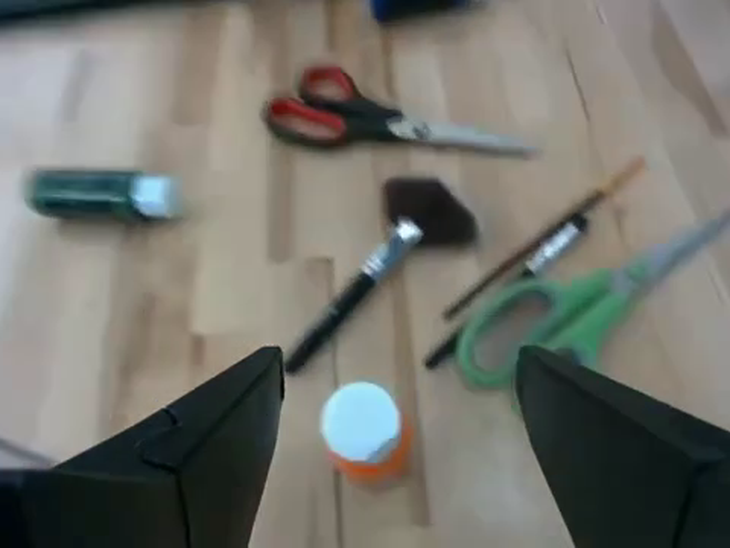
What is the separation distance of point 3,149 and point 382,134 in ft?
0.974

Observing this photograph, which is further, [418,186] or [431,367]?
[418,186]

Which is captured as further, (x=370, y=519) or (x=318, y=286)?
(x=318, y=286)

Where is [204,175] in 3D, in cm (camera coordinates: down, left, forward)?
(-6.9, 11.4, 34.6)

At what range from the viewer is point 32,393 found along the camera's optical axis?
0.284 meters

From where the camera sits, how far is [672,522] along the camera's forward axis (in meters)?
0.063

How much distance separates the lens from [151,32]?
1.393 feet

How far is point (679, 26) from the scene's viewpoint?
14.49 inches

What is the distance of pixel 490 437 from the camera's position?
24.9cm

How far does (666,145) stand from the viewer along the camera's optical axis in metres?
0.320

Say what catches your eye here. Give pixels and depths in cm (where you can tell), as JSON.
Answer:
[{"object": "fan-headed brush", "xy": [397, 242], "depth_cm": 29.6}, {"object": "thin brush", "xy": [545, 233], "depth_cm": 29.7}, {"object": "green bottle", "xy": [102, 194], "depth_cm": 31.0}, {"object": "orange paint bottle", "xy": [361, 426]}]

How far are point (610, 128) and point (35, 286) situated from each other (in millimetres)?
396

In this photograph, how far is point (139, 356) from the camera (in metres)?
0.288

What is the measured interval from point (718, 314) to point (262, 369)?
27.5cm

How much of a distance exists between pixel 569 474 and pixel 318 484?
18.5cm

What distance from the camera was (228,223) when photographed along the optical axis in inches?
12.82

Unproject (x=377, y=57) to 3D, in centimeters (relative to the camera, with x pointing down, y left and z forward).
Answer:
(-16.8, -1.0, 38.3)

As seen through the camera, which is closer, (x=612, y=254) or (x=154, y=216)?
(x=612, y=254)
